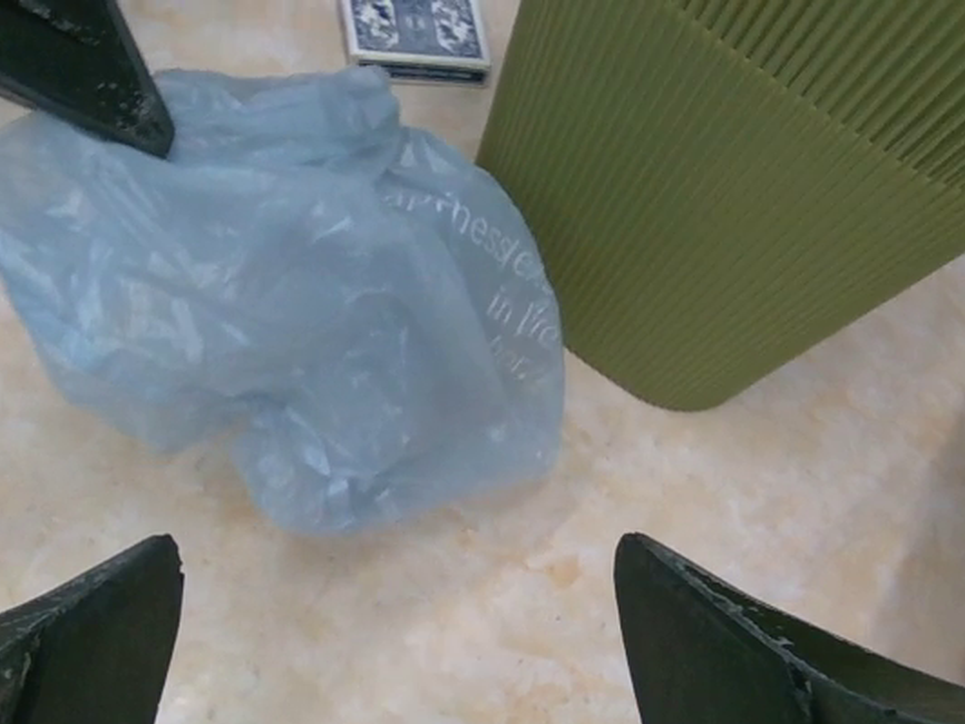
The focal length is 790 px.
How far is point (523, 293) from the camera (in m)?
0.32
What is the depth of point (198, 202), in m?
0.24
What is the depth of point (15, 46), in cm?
21.2
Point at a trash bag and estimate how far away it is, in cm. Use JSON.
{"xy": [280, 289], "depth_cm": 24.5}
